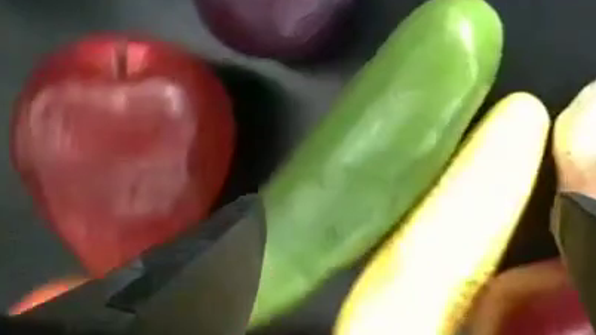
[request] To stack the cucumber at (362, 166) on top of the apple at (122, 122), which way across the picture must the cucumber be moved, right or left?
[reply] Left
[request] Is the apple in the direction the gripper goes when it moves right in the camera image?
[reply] No
